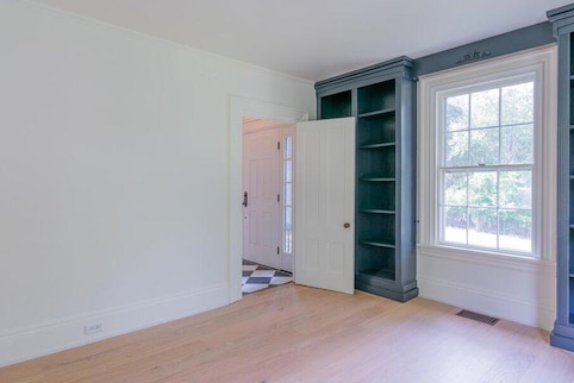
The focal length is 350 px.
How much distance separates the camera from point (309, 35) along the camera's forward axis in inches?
122

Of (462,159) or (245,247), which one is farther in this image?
(245,247)

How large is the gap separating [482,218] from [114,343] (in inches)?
134

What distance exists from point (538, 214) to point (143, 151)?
3470 millimetres

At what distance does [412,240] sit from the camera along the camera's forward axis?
3736 mm

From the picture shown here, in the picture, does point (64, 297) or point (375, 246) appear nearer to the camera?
point (64, 297)

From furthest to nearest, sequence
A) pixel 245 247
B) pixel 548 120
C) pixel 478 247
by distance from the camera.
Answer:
pixel 245 247, pixel 478 247, pixel 548 120

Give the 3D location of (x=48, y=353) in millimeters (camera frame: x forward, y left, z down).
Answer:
(2718, 1752, 1206)

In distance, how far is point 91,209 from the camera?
294 centimetres

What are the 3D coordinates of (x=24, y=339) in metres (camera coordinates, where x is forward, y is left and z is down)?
(2.64, 1.86, 1.06)

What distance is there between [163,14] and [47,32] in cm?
84

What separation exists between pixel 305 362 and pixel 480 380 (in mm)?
1145

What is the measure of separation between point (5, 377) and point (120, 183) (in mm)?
1510

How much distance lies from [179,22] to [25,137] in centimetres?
142

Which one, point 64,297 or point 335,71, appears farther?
point 335,71

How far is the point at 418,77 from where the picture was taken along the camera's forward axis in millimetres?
3666

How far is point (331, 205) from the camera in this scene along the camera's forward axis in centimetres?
408

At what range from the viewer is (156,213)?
3282 millimetres

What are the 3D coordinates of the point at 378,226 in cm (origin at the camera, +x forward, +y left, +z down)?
(420, -112, 43)

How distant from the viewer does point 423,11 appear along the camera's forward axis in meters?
2.64

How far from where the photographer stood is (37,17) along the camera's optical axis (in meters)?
2.73

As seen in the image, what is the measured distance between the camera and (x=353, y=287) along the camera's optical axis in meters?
3.90

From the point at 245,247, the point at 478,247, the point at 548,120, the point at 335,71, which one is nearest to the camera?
the point at 548,120
